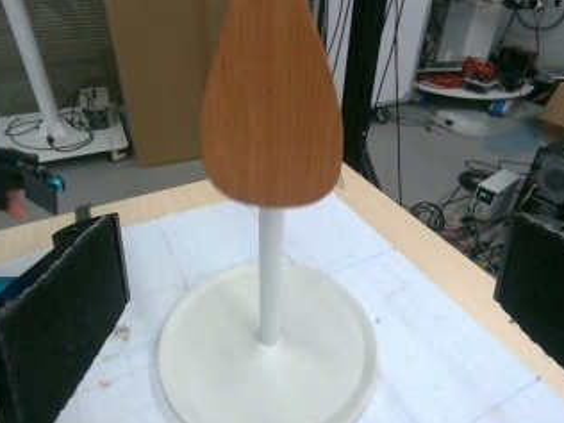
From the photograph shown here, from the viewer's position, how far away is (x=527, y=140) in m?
2.29

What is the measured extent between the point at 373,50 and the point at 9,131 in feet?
6.22

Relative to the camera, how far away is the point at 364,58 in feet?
4.19

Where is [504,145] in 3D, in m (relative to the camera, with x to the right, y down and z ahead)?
(1.256, -0.374, 2.228)

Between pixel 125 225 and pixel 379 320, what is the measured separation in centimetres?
36.2

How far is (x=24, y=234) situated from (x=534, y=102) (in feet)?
10.47

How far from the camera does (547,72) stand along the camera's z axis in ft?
9.13

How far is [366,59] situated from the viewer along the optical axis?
1285 mm

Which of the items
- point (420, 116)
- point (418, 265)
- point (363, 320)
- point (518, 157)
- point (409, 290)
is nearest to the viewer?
point (363, 320)

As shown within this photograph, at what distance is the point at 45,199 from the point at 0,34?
233.7 cm

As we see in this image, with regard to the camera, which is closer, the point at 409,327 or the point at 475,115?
the point at 409,327

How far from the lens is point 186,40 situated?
1.65 metres

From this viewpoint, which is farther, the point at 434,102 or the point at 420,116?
the point at 434,102

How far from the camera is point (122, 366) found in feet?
1.17

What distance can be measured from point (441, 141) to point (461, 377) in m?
2.10

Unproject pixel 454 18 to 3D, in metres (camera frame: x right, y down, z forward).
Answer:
(1.170, -1.312, 2.663)

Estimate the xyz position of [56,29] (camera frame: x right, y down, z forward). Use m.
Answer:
(-1.224, -0.987, 2.048)

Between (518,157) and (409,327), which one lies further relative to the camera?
(518,157)

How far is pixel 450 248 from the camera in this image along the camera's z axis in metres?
0.52

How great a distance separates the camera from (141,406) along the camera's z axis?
326mm

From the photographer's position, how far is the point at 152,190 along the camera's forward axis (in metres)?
1.72

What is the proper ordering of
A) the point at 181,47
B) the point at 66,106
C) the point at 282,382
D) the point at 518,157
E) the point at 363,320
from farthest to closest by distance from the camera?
the point at 66,106 → the point at 518,157 → the point at 181,47 → the point at 363,320 → the point at 282,382

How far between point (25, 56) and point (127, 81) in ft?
1.81
